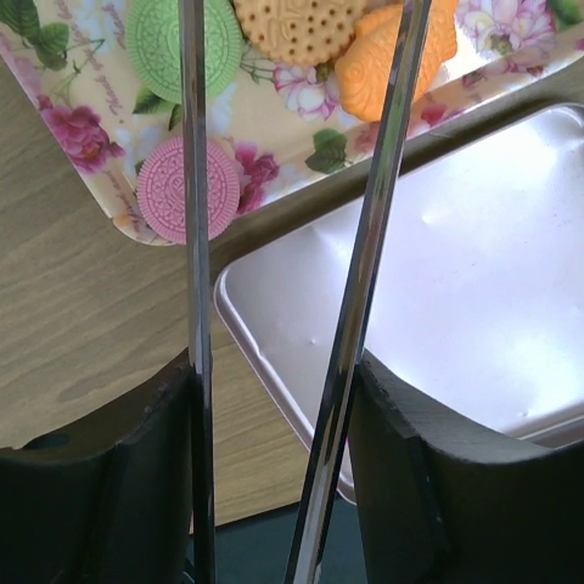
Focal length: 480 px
Input: Quick check: is the hand left or right of the pink cookie seen at (x=161, y=177) in the frame?
1. left
2. right
Output: 2
Input: Which way in the frame, right or left, does the green cookie seen at (x=152, y=21) need to be nudged to align with the gripper?
1. left
2. right
Output: 2
Input: left or right: which way does the tray seen at (x=510, y=310) go to reach the pink cookie seen at (x=161, y=177)?
1. left
2. right
Output: 1
Input: Is the direct distance between the orange cookie seen at (x=296, y=31) and the gripper's fingertips at most 20 centimeters?
1. Yes
2. No
Output: 1
